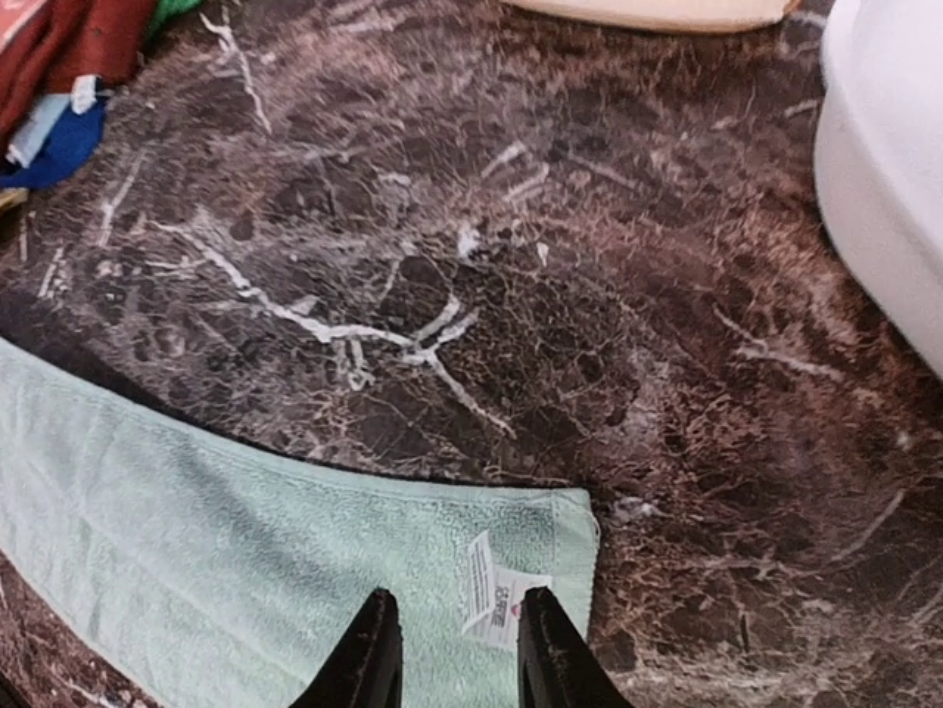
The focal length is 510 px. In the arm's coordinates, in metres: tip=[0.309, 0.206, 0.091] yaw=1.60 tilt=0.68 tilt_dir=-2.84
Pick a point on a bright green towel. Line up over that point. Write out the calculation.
Bright green towel: pixel (211, 561)
Spot straight below the gripper: (508, 544)
Offset right in the picture ~ -0.135 m
Offset up in the picture ~ -0.020 m
Picture right, in the arm's axes = (cos(yaw), sin(yaw)) = (cos(1.60), sin(1.60)) = (-0.029, 1.000)
Picture up, in the arm's axes = (-sin(yaw), cos(yaw)) = (-1.000, -0.029)
Move = offset right * picture right + offset up * picture up = -0.135 * (-0.029, 1.000) + (-0.020) * (-1.000, -0.029) = (0.024, -0.134) m
New position = tip + move = (0.309, 0.206) + (0.024, -0.134) = (0.333, 0.072) m
Length of the move = sqrt(0.024**2 + (-0.134)**2) = 0.136 m
Lined up to begin with (within 0.02 m)? 0.136 >= 0.02, so no
